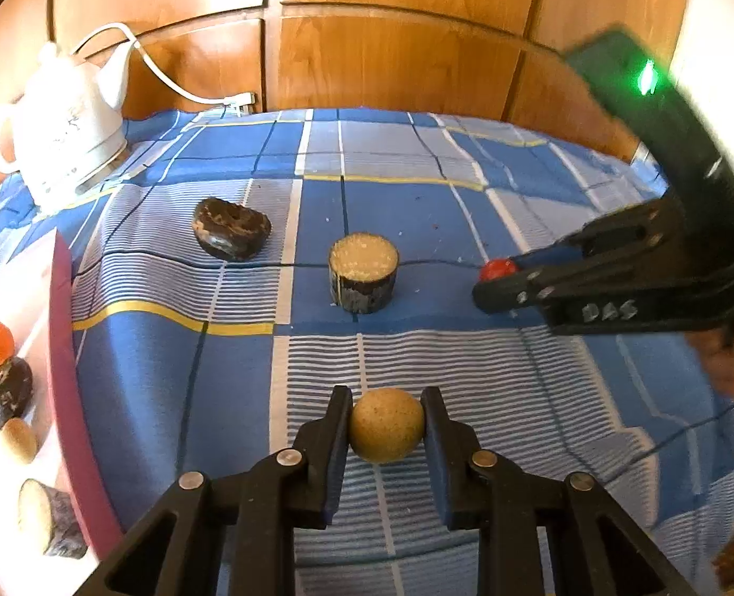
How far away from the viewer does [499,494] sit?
0.195 ft

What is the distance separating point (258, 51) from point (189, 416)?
46.2 centimetres

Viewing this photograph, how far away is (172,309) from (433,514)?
0.15m

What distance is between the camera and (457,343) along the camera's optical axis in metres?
0.16

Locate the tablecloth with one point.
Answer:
(239, 365)

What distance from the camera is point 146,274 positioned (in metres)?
0.15

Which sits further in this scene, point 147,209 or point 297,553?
point 147,209

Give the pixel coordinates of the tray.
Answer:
(64,365)

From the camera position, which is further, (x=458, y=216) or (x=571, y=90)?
(x=571, y=90)

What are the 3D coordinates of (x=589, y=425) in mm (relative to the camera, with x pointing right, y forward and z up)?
(115, 131, -66)

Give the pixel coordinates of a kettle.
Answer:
(62, 127)

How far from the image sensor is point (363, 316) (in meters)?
0.17

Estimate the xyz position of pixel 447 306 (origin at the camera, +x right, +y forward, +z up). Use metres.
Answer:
(0.045, 0.179, -0.005)

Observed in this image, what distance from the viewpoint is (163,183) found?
0.781 ft

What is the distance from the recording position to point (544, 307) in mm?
109

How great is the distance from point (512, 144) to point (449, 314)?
0.35 metres

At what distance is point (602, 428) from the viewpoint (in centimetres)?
12.9

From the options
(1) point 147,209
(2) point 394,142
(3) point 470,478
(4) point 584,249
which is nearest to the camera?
(3) point 470,478

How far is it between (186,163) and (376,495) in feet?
1.04

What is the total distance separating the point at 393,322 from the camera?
168 mm
